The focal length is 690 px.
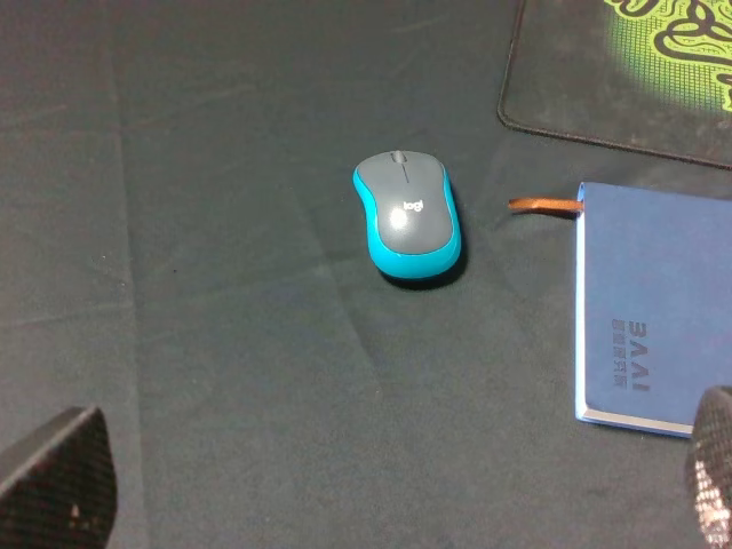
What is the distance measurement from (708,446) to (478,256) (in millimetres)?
322

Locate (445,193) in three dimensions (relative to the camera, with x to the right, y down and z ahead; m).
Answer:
(0.043, -0.050, 0.408)

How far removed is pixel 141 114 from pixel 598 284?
0.319m

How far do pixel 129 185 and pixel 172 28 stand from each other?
150 millimetres

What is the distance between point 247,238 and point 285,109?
112mm

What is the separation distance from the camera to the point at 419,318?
40.0cm

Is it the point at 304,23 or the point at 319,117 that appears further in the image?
the point at 304,23

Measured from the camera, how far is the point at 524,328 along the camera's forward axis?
1.308ft

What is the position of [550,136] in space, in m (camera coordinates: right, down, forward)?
(0.124, -0.098, 0.483)

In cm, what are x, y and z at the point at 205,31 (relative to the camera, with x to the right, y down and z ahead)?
(-12.5, -18.4, 52.3)

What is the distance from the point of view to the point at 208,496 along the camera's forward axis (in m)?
0.341

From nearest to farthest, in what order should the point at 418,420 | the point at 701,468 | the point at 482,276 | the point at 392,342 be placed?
the point at 701,468, the point at 418,420, the point at 392,342, the point at 482,276

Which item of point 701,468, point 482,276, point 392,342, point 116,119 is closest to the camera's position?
point 701,468

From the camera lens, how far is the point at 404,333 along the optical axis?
0.394 m

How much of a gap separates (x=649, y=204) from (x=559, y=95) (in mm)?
116

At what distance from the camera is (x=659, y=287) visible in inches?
15.77

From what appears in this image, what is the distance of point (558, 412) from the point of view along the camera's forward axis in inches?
14.62

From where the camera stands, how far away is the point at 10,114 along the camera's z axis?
0.472 m

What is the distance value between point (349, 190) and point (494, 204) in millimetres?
94

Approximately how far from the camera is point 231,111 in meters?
0.482

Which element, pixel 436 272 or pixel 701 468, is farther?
pixel 436 272

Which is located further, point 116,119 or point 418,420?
point 116,119

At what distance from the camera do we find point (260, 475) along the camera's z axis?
34.8cm
